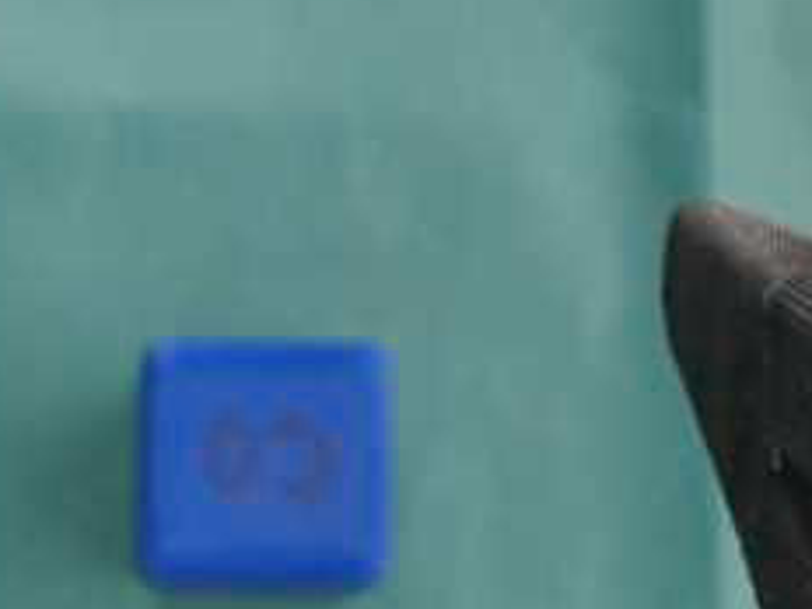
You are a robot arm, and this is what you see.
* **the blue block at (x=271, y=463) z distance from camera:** 0.348m
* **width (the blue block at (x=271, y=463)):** 0.041m
